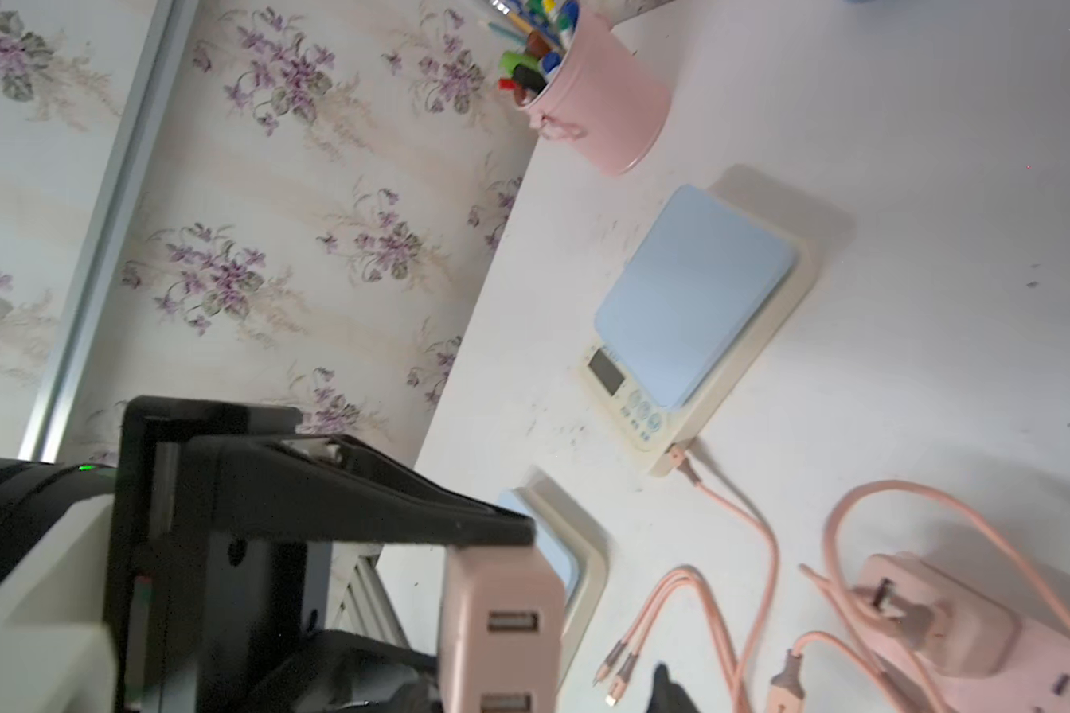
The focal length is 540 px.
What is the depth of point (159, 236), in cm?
58.2
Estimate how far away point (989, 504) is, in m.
0.24
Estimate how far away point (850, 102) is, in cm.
34.8
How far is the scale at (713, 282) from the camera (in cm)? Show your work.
Real size ≈ 16.8 cm
Edges: (606, 416), (758, 219)
Size in pixels = √((758 - 606)² + (416 - 219)²) = 249 px
Distance = focal length · real size / size in pixels = 540 · 16.8 / 249 = 36.4 cm
